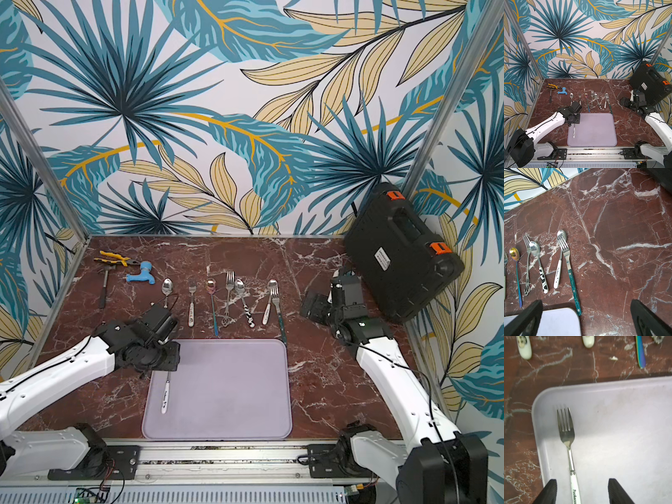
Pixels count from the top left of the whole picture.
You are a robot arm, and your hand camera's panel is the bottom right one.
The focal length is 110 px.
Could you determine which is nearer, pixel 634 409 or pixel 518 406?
pixel 518 406

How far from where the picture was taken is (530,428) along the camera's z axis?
159 mm

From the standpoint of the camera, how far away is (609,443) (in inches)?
6.94

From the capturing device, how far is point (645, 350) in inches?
6.72

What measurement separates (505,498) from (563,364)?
0.222m

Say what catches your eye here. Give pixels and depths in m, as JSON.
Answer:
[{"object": "slim metal spoon handle", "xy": [640, 350], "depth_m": 0.168}, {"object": "fork", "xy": [566, 433], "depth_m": 0.163}, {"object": "plain pale-lilac plastic tray", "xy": [660, 443], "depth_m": 0.191}]

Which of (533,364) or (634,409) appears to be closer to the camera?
(533,364)

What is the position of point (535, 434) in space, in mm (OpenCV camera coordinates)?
(-75, 19, 146)

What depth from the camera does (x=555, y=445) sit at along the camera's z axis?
6.44 inches

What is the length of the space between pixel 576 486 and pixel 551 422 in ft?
0.343

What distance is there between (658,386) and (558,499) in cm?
24.0

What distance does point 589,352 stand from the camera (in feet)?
0.521

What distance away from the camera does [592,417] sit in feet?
0.548

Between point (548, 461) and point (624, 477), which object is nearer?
point (548, 461)

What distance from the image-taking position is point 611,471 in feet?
0.601

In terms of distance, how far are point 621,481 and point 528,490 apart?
0.160 m

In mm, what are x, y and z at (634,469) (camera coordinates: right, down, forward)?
(80, 82, 189)

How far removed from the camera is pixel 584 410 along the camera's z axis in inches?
6.46
